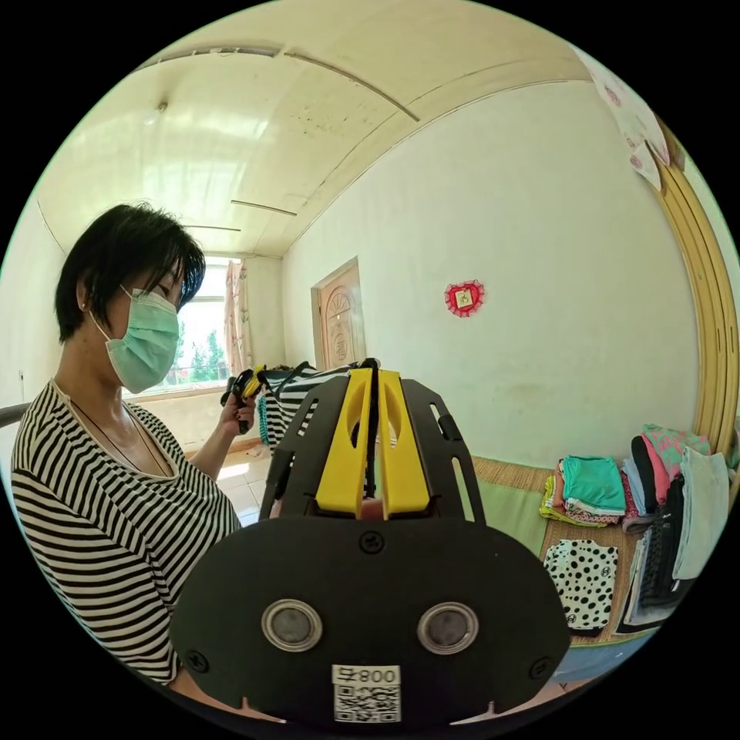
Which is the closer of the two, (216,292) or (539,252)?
(539,252)

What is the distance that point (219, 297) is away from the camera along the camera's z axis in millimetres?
2703

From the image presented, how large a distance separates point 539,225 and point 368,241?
135.7 centimetres

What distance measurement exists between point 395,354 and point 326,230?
5.690 ft

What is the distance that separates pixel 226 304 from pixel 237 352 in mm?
745

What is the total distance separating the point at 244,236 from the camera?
230.7 cm

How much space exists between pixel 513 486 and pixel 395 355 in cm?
118.6

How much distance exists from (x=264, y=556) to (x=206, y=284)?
12.713 feet

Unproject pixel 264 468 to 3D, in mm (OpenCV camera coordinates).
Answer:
(-1349, 1135, 2341)

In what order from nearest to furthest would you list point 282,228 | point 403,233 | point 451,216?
point 451,216 → point 403,233 → point 282,228

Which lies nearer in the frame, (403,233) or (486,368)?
(486,368)

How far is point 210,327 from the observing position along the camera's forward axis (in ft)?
8.680

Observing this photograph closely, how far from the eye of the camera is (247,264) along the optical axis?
2.772 metres

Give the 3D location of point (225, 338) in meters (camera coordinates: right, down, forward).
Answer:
(-2.152, -0.548, 2.682)

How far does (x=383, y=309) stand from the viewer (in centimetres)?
167.1

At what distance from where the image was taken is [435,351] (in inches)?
54.29

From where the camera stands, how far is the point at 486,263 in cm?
103.7

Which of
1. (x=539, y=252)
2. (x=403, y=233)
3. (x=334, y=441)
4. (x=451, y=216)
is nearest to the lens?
(x=334, y=441)

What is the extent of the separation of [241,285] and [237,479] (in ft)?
8.750

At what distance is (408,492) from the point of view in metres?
0.062

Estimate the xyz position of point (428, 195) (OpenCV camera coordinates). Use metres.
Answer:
(0.393, -1.280, 1.181)

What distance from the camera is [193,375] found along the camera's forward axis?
2.491 m

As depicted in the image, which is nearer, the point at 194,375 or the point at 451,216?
the point at 451,216
